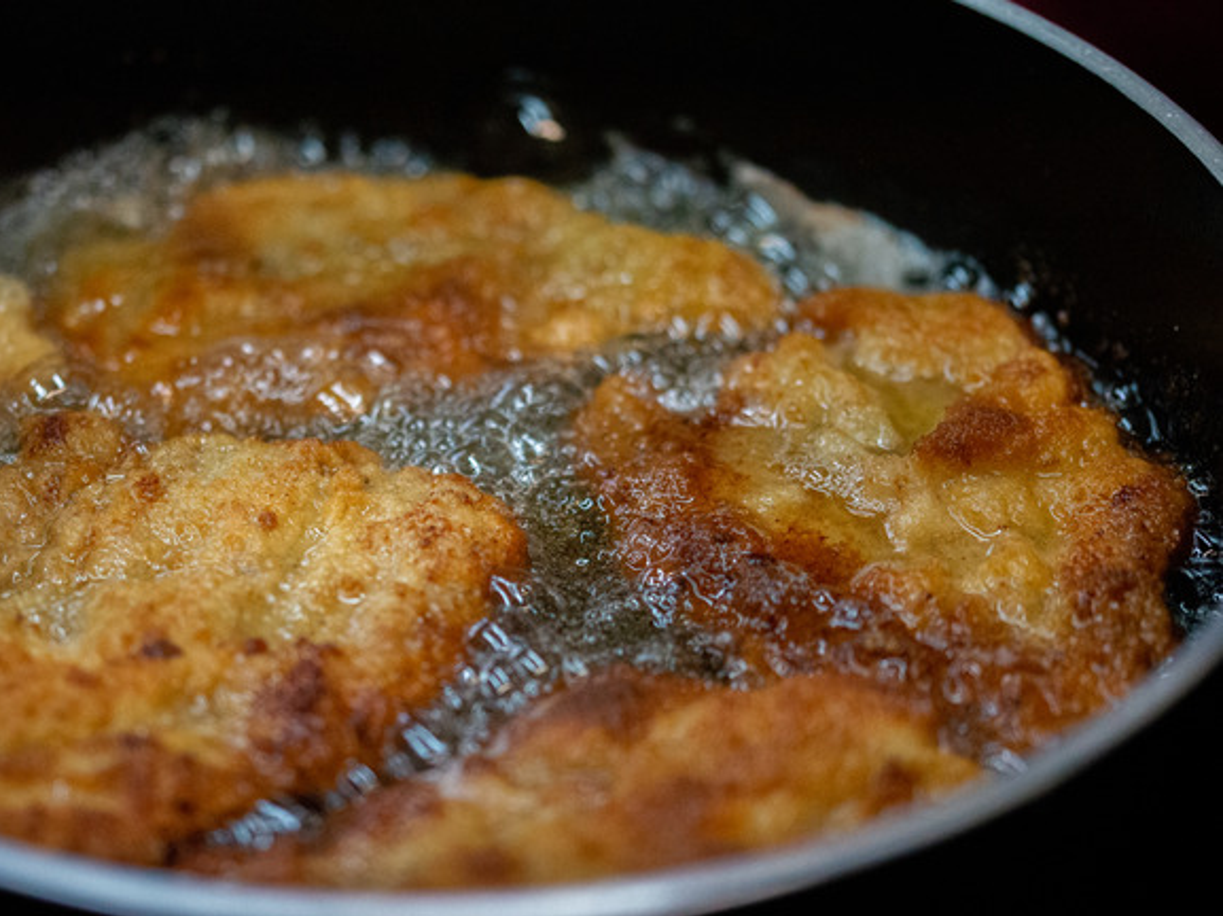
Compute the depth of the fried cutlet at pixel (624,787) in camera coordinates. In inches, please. 14.9 inches
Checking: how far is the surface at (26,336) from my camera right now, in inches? 20.0 inches
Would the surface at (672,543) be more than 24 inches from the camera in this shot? no
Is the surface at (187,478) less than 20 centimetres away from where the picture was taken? no
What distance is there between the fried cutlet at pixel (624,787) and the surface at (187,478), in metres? 0.125 metres
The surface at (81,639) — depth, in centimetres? 41.3 centimetres
